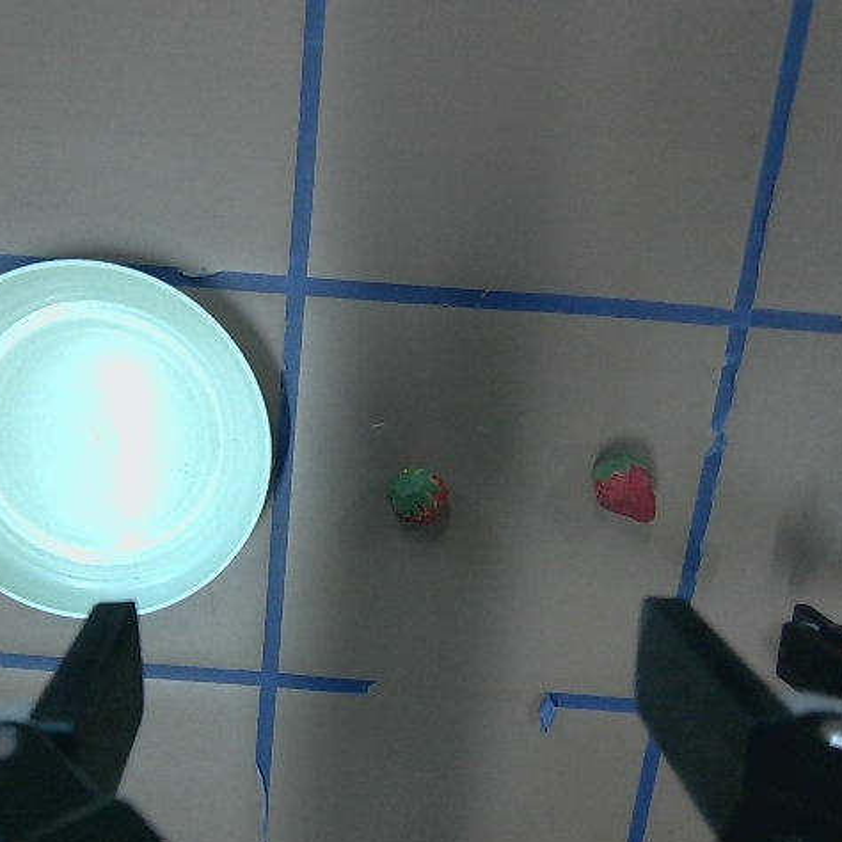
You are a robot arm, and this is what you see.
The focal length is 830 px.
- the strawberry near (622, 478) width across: 2.9 cm
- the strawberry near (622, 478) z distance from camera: 43.6 cm
